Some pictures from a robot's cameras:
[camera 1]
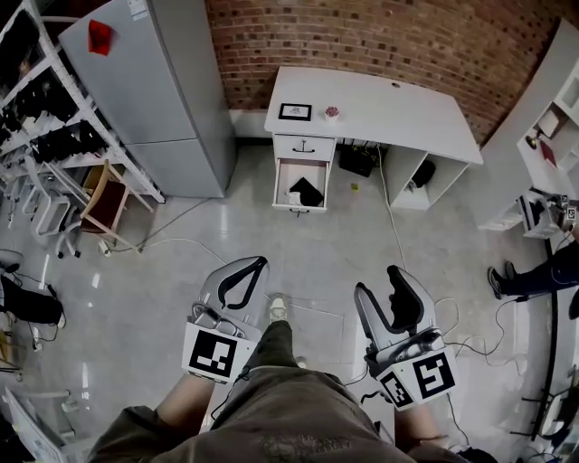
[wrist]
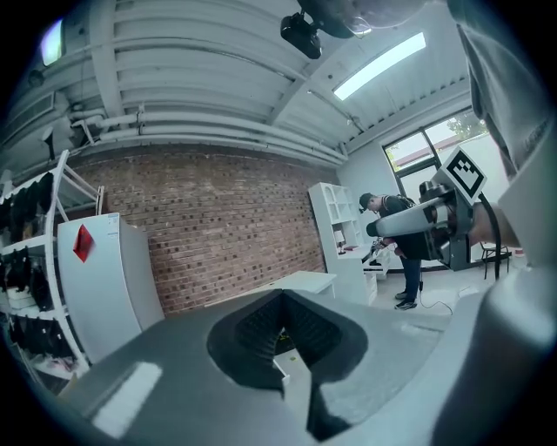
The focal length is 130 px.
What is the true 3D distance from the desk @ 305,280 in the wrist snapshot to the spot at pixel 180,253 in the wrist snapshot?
1.26 m
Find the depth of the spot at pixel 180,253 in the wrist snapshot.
1.03 m
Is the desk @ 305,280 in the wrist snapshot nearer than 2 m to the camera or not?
yep
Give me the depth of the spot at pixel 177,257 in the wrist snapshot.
1.01 m
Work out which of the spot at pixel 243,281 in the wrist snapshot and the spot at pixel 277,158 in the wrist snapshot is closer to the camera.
the spot at pixel 243,281 in the wrist snapshot
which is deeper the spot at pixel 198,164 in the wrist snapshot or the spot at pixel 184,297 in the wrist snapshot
the spot at pixel 198,164 in the wrist snapshot
